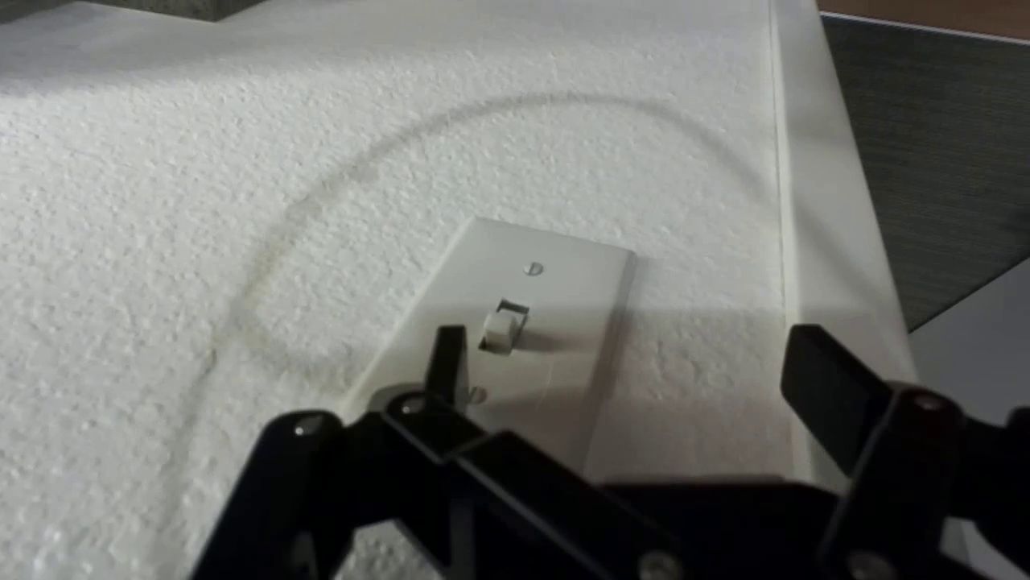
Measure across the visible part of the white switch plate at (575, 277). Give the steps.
True size ≈ 6.7 cm
Edge pixels: (413, 306), (608, 361)
Apparent size = √((608 − 413)² + (361 − 306)²) = 203 px
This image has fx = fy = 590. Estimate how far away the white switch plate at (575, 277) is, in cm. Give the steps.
Distance from the camera = focal length × true size ÷ apparent size = 590 × 6.7 ÷ 203 = 19.5 cm
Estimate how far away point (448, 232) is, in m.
0.237
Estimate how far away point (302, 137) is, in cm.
29.2
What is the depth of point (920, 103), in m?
1.187
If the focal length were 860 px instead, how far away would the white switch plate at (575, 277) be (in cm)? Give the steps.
Distance from the camera = focal length × true size ÷ apparent size = 860 × 6.7 ÷ 203 = 28.4 cm
